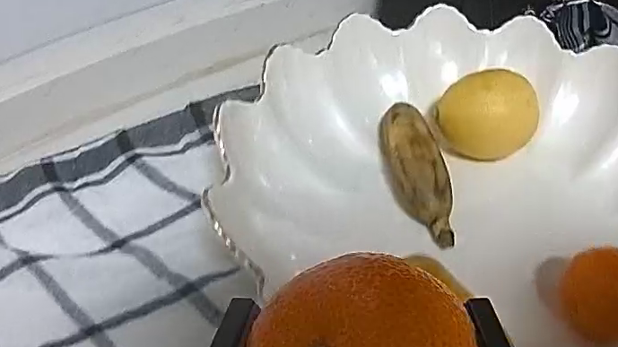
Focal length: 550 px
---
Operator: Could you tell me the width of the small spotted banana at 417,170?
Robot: 0.033 m
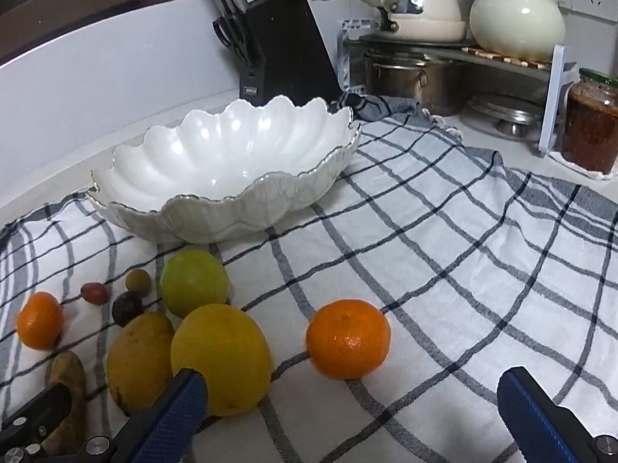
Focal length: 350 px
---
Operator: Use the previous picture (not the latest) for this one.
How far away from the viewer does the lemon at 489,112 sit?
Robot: 0.311 m
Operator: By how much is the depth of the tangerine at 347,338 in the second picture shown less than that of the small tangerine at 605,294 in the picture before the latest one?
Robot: 0.042 m
